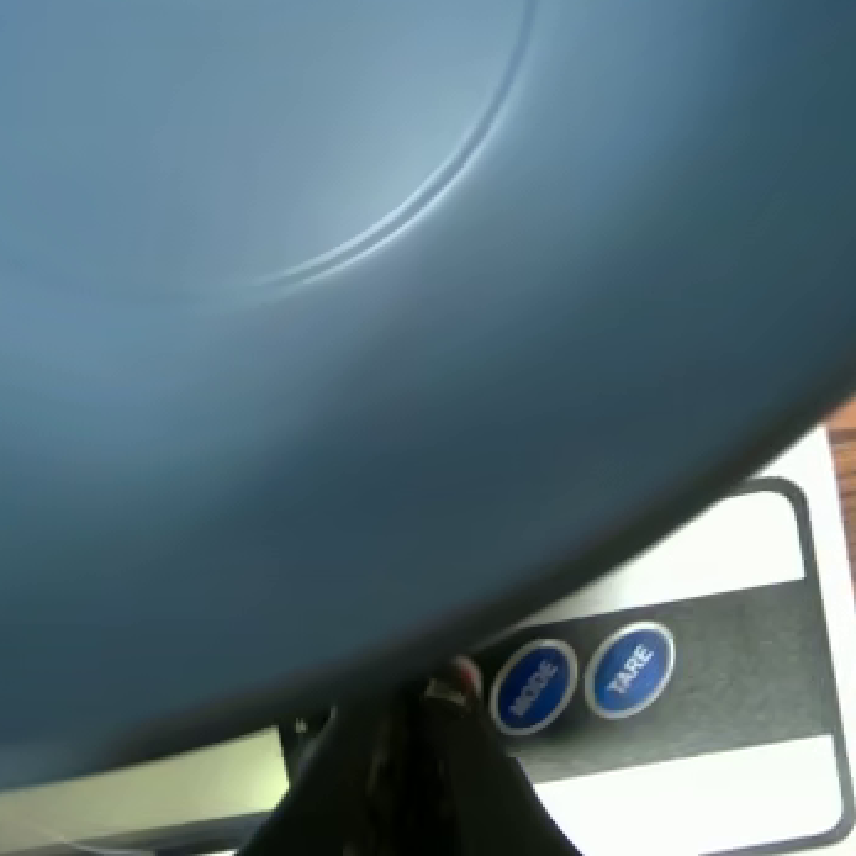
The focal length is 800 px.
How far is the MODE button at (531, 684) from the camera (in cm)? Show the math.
Physical size ≈ 1.1 cm
Endpoints: (508, 661), (558, 711)
Size in the image = √((558 − 508)² + (711 − 661)²) = 71 px
Distance from the camera = focal length × physical size ÷ size in the image = 800 × 1.1 ÷ 71 = 12.4 cm
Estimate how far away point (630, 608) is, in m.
0.12
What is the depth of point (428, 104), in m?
0.12
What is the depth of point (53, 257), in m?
0.11
